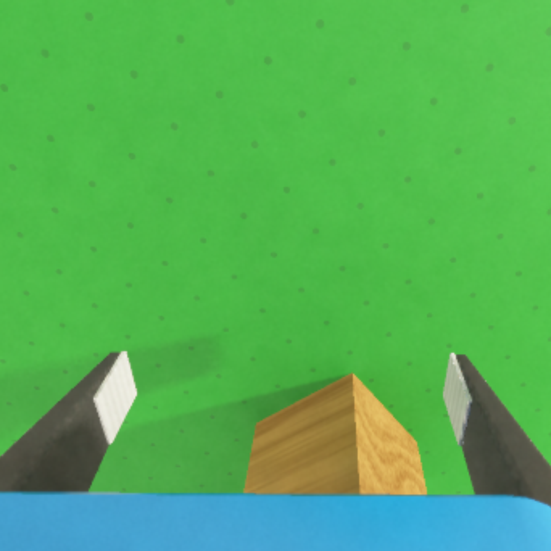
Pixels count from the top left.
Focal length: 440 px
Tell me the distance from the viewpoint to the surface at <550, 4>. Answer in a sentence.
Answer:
The image puts the surface at <550, 4> at a depth of 98 mm.
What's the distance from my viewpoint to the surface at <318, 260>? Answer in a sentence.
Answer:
The camera sees the surface at <318, 260> at a depth of 144 mm.
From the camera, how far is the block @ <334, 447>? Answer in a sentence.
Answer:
Relative to the camera, the block @ <334, 447> sits at a depth of 148 mm.
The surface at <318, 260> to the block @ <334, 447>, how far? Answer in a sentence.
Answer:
The distance separating the surface at <318, 260> and the block @ <334, 447> is roughly 62 mm.
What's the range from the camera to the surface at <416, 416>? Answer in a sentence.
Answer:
By my estimate, the surface at <416, 416> is 178 mm from the camera.
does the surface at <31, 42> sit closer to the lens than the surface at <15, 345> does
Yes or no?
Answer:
yes
